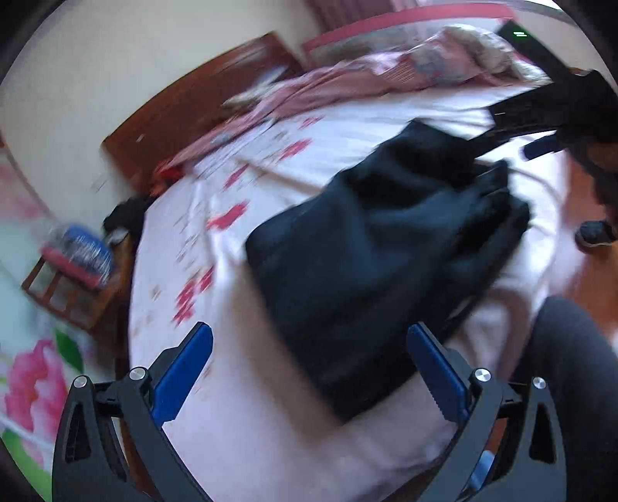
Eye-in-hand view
1. Which is nearer in depth, pixel (376, 171) or pixel (189, 100)?
pixel (376, 171)
2. Estimate the distance that separates pixel (410, 432) and pixel (173, 261). [centimeters] Leave out the unit.
59.8
3. What depth would a depth sensor at the camera report for pixel (410, 432), in centimeters? Leave out the unit.
15.6
4. Pixel (360, 373) or pixel (173, 261), which one's closer?
pixel (360, 373)
